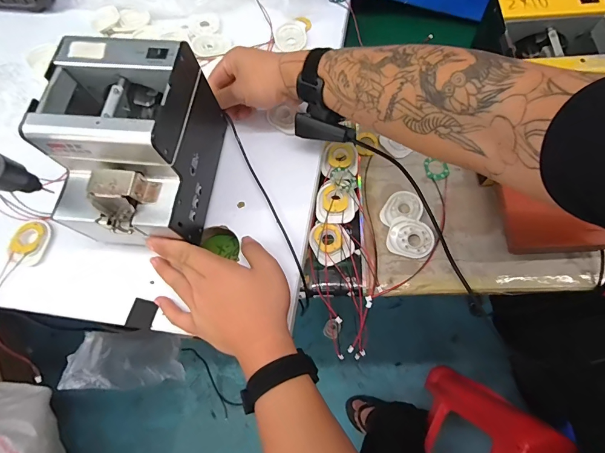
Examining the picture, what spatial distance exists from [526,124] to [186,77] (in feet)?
1.055

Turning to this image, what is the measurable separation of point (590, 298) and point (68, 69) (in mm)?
704

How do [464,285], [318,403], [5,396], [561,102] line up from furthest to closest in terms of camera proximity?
1. [5,396]
2. [464,285]
3. [318,403]
4. [561,102]

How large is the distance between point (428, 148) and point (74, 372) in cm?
63.1

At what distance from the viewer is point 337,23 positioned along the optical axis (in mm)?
554

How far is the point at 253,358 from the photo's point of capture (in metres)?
0.343

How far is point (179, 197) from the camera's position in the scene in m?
0.385

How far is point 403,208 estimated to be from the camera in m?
0.460

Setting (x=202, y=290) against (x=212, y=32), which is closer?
(x=202, y=290)

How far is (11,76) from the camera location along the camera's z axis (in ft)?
1.861

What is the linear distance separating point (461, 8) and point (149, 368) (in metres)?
0.815

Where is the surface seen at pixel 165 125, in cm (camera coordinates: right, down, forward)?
(-12.8, -9.6, 34.8)

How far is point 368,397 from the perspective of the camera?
39.44 inches

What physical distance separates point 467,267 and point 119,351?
1.922 feet

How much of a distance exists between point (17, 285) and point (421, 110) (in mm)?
492

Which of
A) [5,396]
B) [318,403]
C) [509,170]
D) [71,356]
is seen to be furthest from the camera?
[5,396]

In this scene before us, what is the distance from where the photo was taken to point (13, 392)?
863 mm

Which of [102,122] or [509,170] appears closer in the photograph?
[509,170]

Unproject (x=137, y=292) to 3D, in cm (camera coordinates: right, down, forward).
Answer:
(-18.9, 7.7, 43.1)

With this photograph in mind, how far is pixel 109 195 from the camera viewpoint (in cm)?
36.2

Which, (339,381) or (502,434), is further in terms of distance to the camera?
(339,381)

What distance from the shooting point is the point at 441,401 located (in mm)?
858

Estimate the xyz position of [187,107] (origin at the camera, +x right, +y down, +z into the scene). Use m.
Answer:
(-0.117, -0.125, 0.381)
